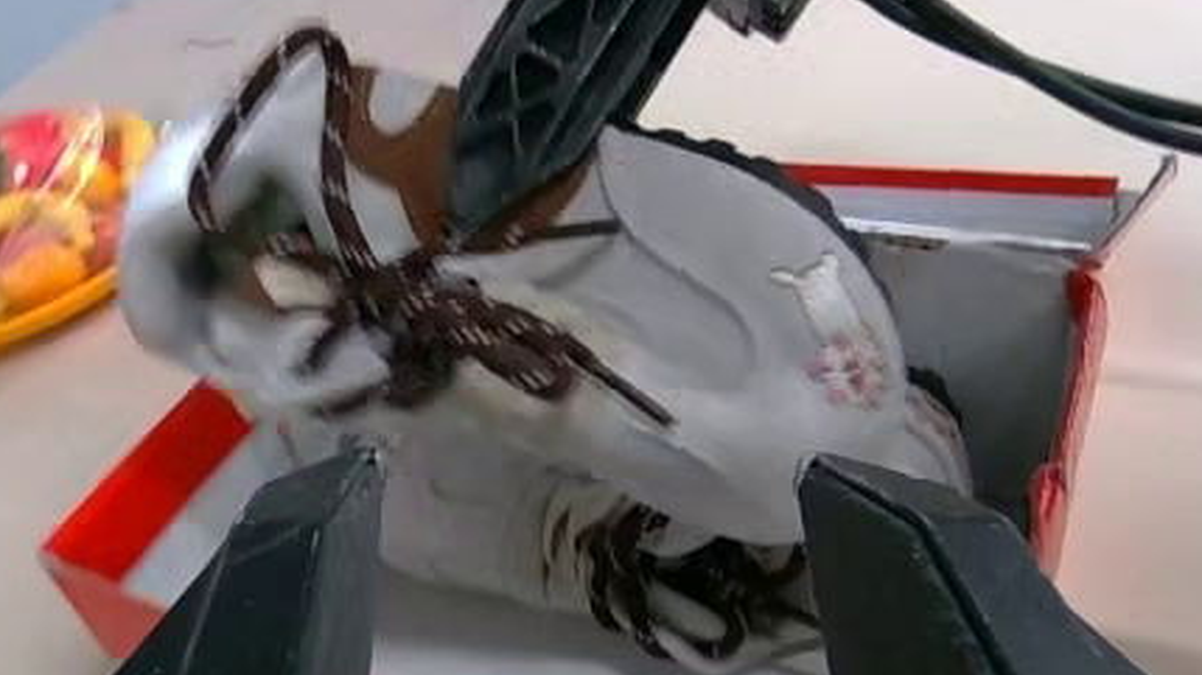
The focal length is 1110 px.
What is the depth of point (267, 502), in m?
0.084
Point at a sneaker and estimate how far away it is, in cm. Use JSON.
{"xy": [673, 329], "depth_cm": 19.2}
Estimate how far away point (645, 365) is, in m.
0.190
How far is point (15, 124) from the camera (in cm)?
53.5
